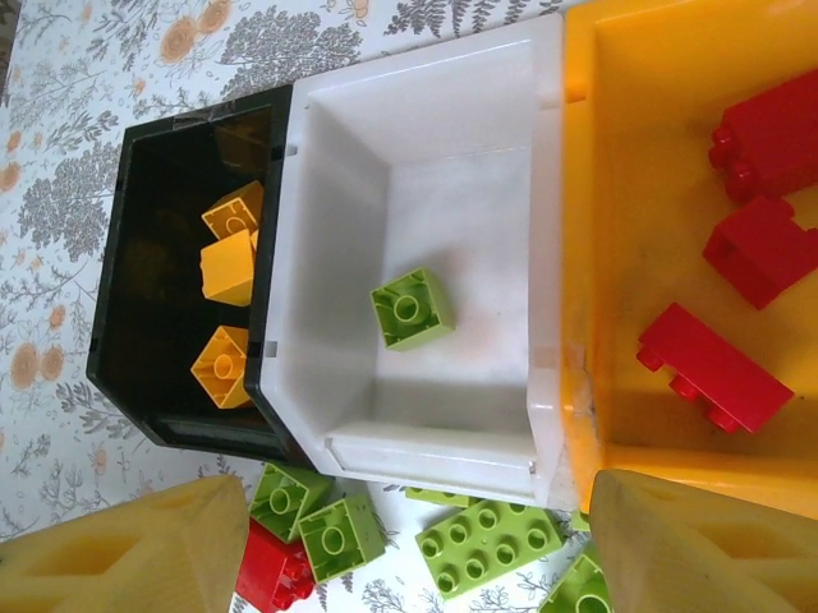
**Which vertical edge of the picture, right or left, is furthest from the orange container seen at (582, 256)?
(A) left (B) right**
(A) left

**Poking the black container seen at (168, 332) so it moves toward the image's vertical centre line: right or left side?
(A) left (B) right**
(A) left

